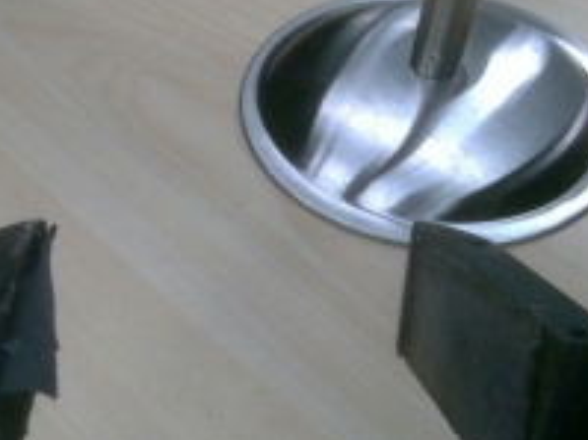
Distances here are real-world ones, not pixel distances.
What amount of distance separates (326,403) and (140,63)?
0.173m

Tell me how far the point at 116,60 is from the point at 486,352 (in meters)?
0.246

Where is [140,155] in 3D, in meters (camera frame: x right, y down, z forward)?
(-0.063, -0.026, 0.255)

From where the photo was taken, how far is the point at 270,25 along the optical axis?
306 millimetres

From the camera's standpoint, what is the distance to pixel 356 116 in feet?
0.878

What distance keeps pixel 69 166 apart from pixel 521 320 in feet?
0.688

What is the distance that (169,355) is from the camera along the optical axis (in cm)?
20.5

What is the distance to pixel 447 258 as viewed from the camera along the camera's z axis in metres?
0.093

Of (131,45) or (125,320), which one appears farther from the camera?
(131,45)

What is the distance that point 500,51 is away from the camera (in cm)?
29.4

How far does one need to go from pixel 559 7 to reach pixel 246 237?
19.3cm

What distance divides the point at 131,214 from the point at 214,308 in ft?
0.170

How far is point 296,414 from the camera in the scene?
0.197m

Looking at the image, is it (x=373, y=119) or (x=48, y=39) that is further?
(x=48, y=39)

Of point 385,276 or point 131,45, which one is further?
point 131,45

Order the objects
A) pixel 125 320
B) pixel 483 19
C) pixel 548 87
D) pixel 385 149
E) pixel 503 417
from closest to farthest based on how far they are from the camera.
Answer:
pixel 503 417
pixel 125 320
pixel 385 149
pixel 548 87
pixel 483 19

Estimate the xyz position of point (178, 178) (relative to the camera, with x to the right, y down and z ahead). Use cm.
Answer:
(-4.5, -1.6, 24.8)

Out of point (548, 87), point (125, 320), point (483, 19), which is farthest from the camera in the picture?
point (483, 19)

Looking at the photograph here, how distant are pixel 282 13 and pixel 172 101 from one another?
77 millimetres

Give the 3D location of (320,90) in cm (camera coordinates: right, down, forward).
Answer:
(1.0, -5.4, 27.5)

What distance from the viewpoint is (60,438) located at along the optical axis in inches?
7.36

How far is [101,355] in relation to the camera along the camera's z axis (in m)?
0.204

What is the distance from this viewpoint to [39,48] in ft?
0.956
